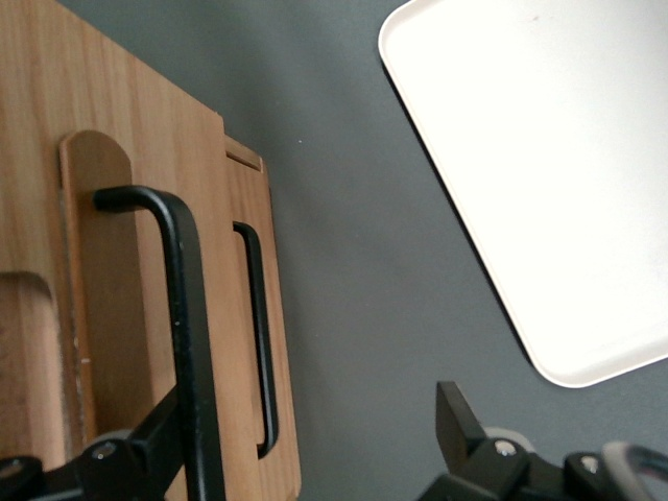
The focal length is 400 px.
In the real scene, point (611, 236) and point (509, 267) are separated by nine centimetres, point to point.
From the lens, point (509, 267) is about thirty-six centimetres away.
The estimated depth of point (611, 236) from the camera is thirty-five centimetres.
From the viewpoint of this photo, point (306, 405) is forty centimetres away.
Relative to the camera, point (243, 300) sits at a depth of twenty-eight centimetres.
In this image, the depth of point (156, 333) is roughly eighteen centimetres.
